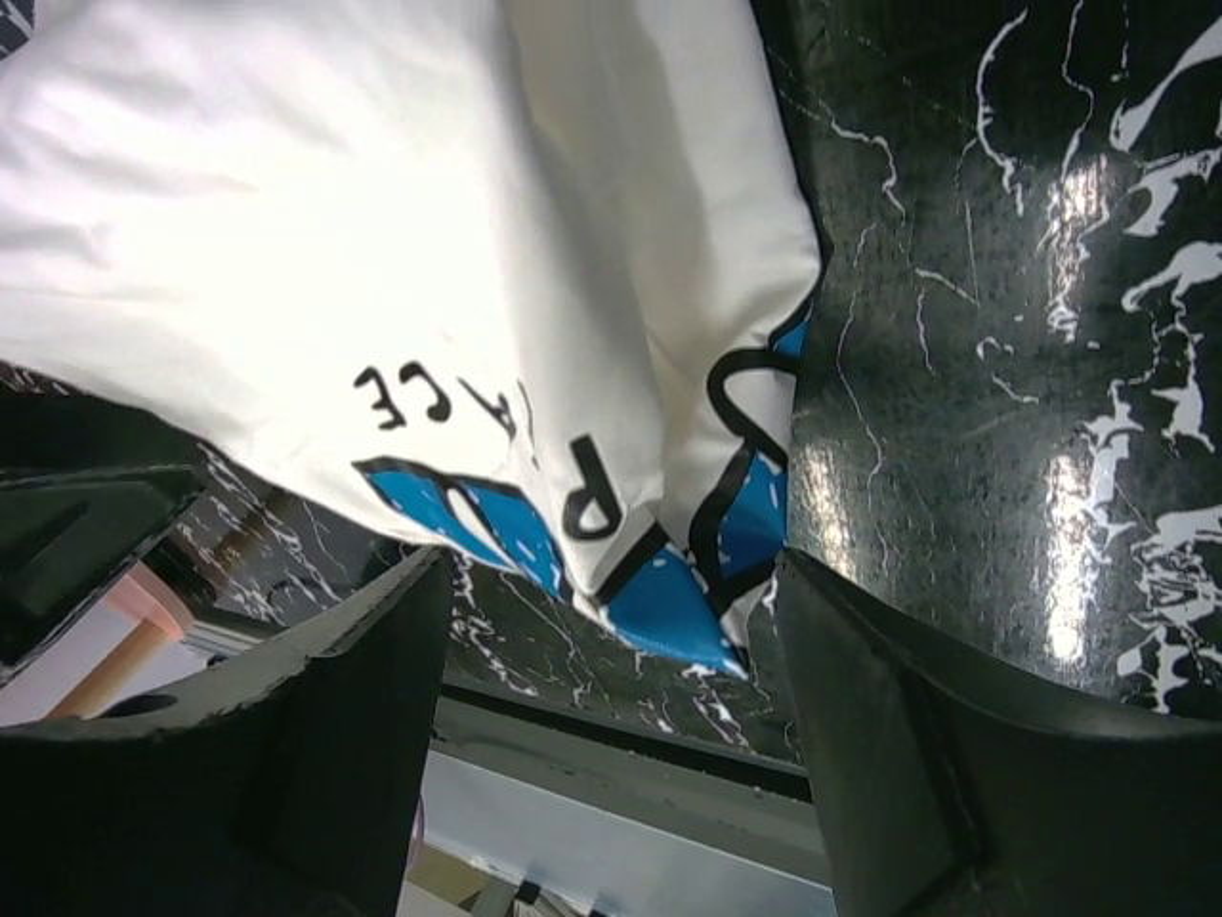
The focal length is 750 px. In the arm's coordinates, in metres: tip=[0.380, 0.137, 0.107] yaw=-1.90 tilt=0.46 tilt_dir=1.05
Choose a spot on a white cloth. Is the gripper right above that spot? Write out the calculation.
White cloth: pixel (434, 256)
Spot straight below the gripper: (735, 357)
Offset right in the image ~ -0.077 m
Offset up in the image ~ 0.022 m
Image right, in the arm's axes = (cos(yaw), sin(yaw)) = (cos(-1.90), sin(-1.90)) = (-0.323, -0.946)
Image up, in the arm's axes = (-sin(yaw), cos(yaw)) = (0.946, -0.323)
Move = offset right * image right + offset up * image up = -0.077 * (-0.323, -0.946) + 0.022 * (0.946, -0.323) = (0.046, 0.066) m
Goal = tip + move = (0.380, 0.137) + (0.046, 0.066) = (0.426, 0.203) m
Distance to move = sqrt(0.046**2 + 0.066**2) = 0.080 m
Lined up (within 0.02 m)? 0.080 >= 0.02, so no
